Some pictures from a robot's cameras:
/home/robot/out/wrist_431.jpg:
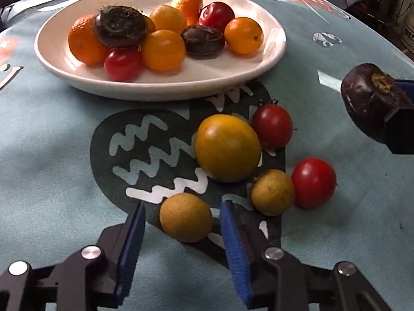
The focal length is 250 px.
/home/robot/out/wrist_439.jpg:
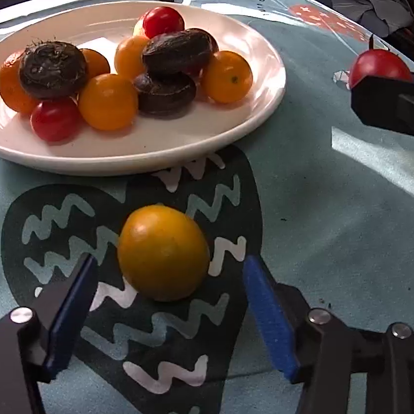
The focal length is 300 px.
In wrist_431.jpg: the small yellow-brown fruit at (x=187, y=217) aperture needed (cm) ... 2.6
